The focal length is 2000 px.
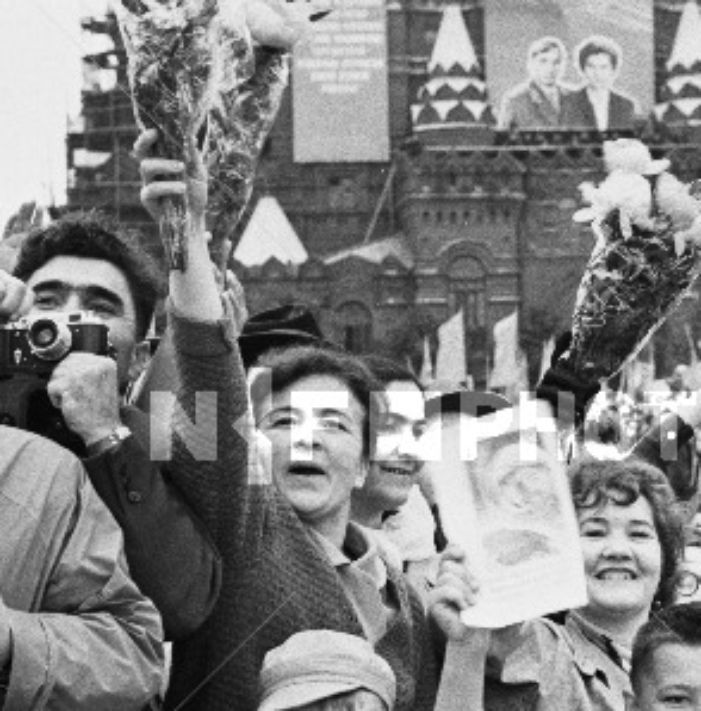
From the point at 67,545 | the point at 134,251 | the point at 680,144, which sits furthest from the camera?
the point at 680,144

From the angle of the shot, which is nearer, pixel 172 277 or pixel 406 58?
pixel 172 277

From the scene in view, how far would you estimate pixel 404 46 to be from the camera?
5187 cm

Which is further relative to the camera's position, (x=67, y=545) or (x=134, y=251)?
(x=134, y=251)

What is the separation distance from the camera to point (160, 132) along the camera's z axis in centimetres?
316

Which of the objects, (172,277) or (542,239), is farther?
(542,239)

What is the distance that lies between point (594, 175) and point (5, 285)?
155 feet

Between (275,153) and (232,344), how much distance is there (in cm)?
4766

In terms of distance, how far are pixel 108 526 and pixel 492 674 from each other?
80cm

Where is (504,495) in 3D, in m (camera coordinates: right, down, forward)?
(0.23, 0.20, 2.92)

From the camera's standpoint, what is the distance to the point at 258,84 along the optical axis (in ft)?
11.0

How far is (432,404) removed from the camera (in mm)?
3618

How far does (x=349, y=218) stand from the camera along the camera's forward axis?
50.1 metres

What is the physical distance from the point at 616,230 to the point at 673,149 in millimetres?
44372

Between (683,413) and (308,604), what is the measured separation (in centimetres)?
668

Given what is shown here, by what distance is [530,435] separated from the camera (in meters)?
3.06

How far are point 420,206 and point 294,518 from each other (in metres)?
45.8

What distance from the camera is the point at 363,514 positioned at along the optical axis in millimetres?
3985

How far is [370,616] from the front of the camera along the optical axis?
313cm

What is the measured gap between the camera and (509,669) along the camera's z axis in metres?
3.29

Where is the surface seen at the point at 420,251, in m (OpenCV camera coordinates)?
(1.72, -2.52, 48.68)

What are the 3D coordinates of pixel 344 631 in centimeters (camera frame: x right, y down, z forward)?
(-1, 42, 306)

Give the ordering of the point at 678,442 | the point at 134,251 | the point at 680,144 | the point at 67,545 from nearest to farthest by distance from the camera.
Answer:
1. the point at 67,545
2. the point at 134,251
3. the point at 678,442
4. the point at 680,144
